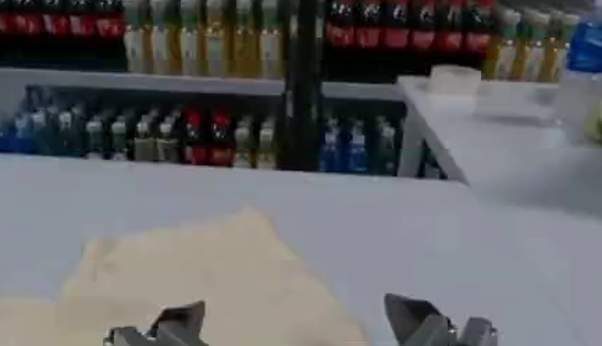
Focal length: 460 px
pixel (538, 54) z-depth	1.254 metres
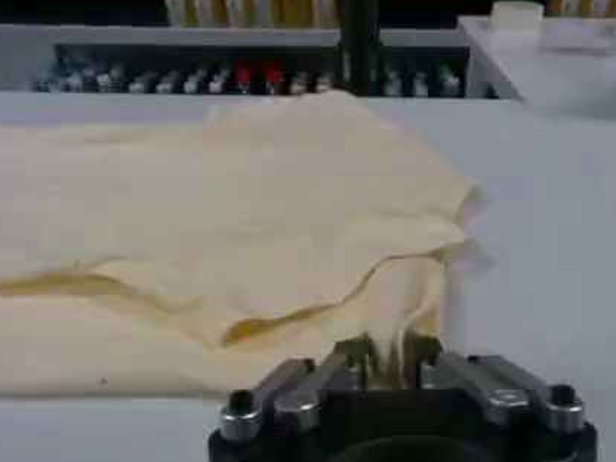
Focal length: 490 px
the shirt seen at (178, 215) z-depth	0.365 metres
